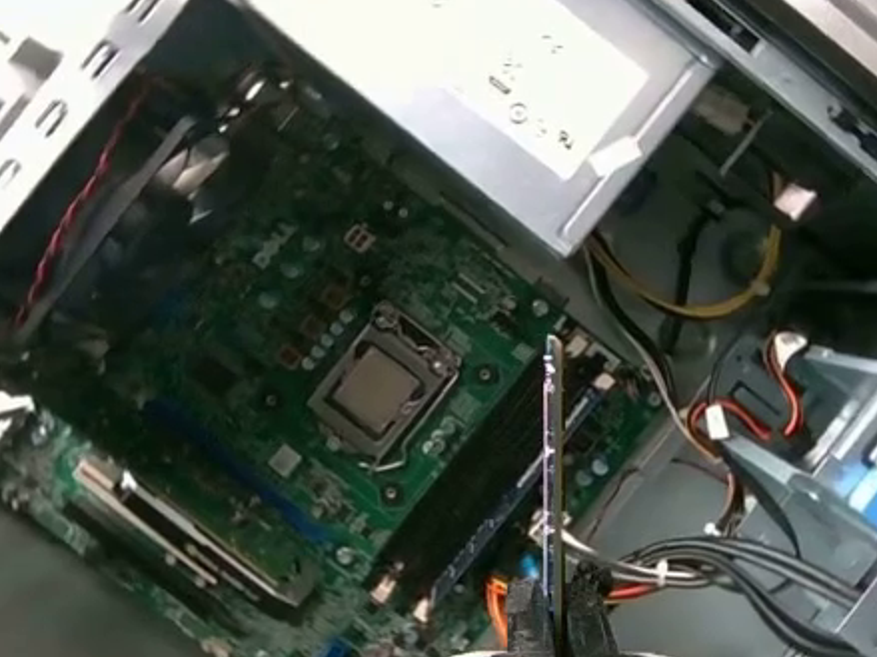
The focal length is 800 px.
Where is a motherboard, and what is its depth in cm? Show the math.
Position in the image: (296, 464)
Endpoints: (156, 611), (491, 244)
Size in the image = √((491 - 156)² + (611 - 244)²) = 497 px
Physical size ≈ 25.0 cm
Distance = focal length · physical size / size in the image = 800 · 25.0 / 497 = 40.2 cm
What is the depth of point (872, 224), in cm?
29.9
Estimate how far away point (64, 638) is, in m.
0.34
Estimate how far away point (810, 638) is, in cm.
30.1
